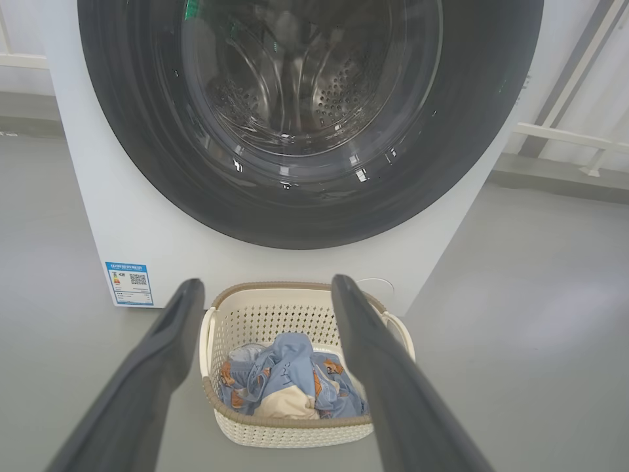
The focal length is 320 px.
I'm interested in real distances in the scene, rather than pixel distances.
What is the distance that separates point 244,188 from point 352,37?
0.734ft

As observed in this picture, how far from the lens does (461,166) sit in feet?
1.409

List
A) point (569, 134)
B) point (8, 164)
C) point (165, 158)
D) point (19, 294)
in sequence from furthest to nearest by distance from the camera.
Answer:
point (569, 134) > point (8, 164) > point (19, 294) > point (165, 158)

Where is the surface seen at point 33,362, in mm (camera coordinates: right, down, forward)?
(-428, 196, 447)

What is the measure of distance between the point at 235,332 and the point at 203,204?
9.46 inches

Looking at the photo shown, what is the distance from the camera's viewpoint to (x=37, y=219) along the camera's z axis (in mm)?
682

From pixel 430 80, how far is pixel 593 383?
678 mm

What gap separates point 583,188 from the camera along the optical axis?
137.8 centimetres

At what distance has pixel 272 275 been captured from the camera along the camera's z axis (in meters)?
0.548

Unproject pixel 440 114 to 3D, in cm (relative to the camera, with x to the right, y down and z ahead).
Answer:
(14.8, -14.3, 40.2)

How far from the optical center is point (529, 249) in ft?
3.384

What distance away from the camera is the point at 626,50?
1.153m

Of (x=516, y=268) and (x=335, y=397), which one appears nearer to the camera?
(x=335, y=397)

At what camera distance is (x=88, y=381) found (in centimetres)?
44.9

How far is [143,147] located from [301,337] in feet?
1.077

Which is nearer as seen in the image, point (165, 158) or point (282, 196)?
point (165, 158)

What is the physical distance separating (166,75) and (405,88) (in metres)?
0.279

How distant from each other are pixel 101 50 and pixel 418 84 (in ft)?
1.124

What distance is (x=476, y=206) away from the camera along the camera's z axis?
1.185 metres

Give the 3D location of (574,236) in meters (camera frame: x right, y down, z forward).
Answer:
(0.857, 0.003, 1.160)

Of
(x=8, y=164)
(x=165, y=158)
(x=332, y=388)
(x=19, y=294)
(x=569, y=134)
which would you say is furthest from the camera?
(x=569, y=134)

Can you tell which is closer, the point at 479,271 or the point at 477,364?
the point at 477,364

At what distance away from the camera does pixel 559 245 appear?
42.79 inches
